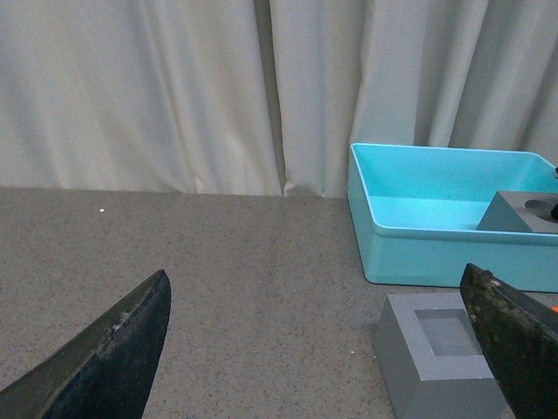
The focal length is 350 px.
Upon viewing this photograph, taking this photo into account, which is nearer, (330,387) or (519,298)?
(519,298)

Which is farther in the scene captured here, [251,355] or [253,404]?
[251,355]

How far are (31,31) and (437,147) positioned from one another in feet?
2.18

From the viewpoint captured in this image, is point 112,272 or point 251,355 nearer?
point 251,355

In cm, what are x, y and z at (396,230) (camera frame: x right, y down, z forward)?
(13.8, 1.8, 40.6)

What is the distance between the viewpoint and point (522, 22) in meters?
0.50

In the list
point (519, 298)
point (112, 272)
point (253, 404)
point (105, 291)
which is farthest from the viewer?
point (112, 272)

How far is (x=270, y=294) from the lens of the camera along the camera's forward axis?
44.9cm

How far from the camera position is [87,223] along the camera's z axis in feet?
1.85

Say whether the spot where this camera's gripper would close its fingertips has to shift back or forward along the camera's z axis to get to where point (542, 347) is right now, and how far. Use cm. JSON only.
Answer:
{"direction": "back", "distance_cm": 3.0}

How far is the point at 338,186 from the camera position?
2.134ft

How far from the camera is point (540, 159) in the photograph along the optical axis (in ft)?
1.90

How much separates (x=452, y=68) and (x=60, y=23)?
1.932ft

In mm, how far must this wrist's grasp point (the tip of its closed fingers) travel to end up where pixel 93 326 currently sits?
57

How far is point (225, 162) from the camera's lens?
0.62m

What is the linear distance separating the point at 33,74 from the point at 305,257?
51.8 cm

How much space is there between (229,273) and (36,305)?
240 mm

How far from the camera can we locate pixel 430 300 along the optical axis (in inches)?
13.48

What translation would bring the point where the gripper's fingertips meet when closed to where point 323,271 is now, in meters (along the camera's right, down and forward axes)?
(0.053, 0.061, 0.386)

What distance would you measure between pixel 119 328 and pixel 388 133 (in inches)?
22.89

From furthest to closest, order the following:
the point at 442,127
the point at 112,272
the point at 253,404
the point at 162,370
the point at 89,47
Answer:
the point at 442,127, the point at 89,47, the point at 112,272, the point at 162,370, the point at 253,404

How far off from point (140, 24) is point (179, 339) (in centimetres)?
44.7

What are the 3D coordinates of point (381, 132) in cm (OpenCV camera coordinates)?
(17.3, -13.9, 58.4)

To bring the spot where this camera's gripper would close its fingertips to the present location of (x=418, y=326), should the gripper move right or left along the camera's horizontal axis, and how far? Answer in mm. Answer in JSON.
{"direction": "right", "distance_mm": 118}

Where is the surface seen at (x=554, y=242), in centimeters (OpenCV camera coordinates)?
(32.5, 3.2, 40.6)

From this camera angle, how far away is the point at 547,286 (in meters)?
0.45

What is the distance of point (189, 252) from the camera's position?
0.51 meters
